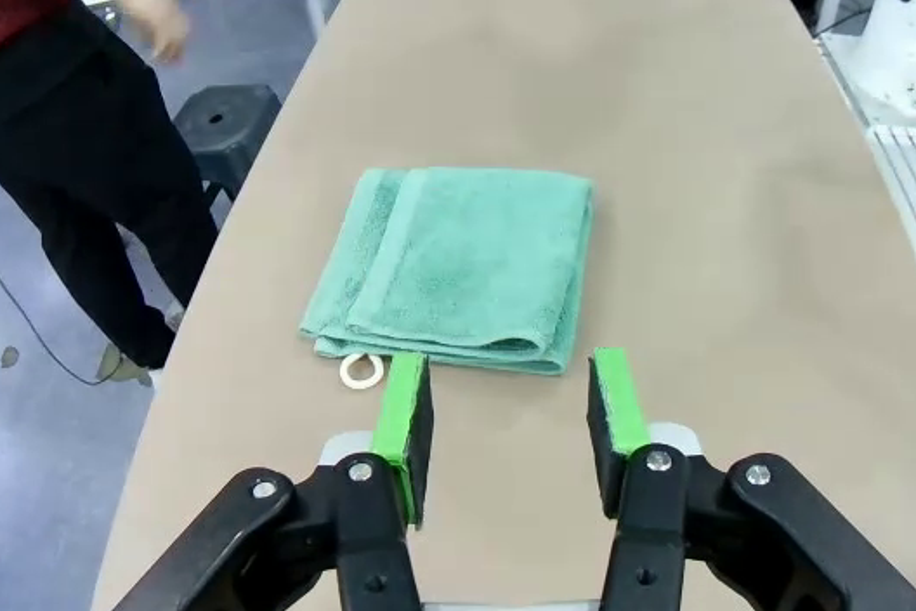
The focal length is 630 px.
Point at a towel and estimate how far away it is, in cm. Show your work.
Pixel: (460, 266)
Edge pixels: (331, 254), (583, 276)
Apparent span = √((583 - 331)² + (276 - 254)²) = 253 px
Physical span ≈ 19.8 cm
Distance = focal length × physical span / apparent span = 630 × 19.8 / 253 = 49.3 cm
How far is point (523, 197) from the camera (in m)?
0.50
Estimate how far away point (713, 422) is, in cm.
37.9
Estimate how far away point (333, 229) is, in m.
0.51
